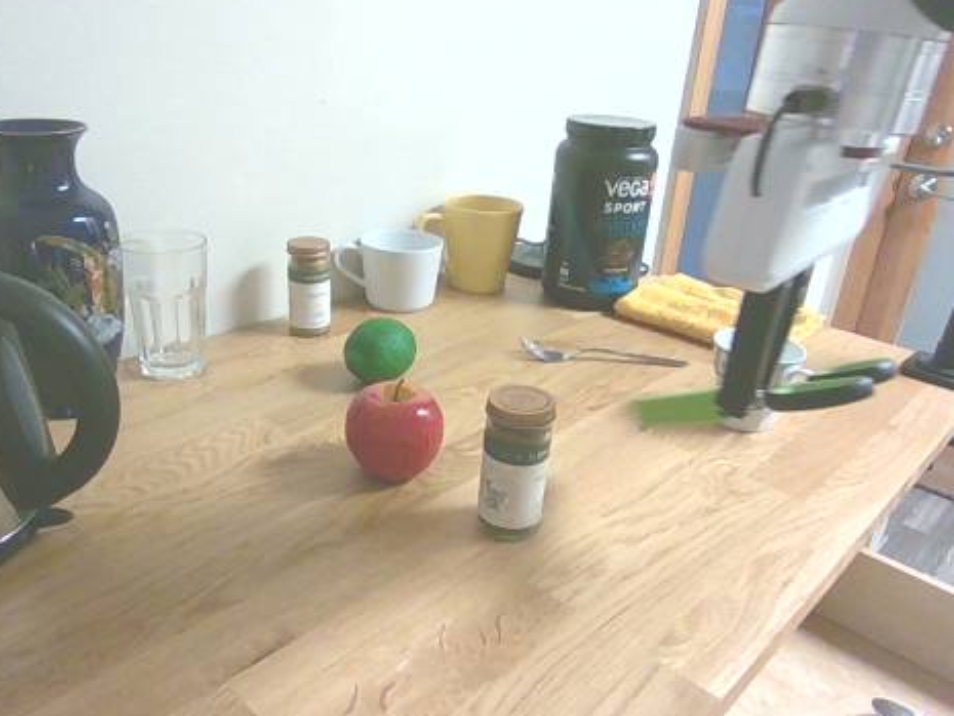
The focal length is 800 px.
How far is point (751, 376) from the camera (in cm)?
50.3
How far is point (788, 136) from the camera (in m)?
0.391
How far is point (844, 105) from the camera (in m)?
0.411
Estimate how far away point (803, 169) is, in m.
0.399
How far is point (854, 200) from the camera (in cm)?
49.7
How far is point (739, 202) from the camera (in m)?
0.401
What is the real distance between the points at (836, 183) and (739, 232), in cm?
10.6
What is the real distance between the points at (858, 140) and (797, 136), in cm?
6.7
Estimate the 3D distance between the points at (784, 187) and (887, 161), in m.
0.176
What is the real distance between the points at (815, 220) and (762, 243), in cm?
7.4
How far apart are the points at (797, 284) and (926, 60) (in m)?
0.138
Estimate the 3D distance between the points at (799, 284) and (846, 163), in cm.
7.5
